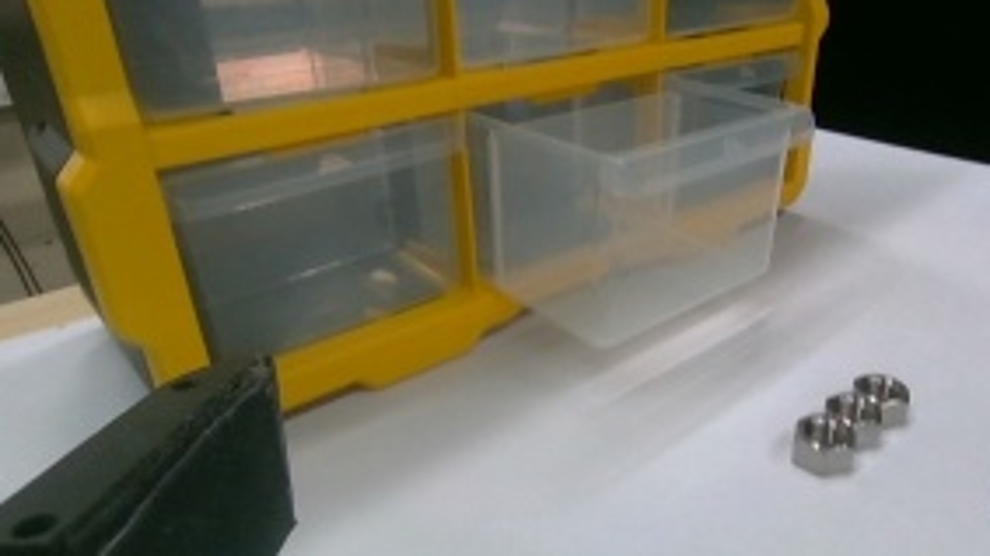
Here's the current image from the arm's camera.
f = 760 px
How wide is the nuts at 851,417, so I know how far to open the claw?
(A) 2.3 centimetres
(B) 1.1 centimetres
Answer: A
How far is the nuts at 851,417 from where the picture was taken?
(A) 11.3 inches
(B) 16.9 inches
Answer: A
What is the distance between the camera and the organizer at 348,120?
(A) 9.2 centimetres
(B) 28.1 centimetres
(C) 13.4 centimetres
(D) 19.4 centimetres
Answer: B
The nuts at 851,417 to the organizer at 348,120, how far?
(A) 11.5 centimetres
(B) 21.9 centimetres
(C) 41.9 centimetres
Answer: B
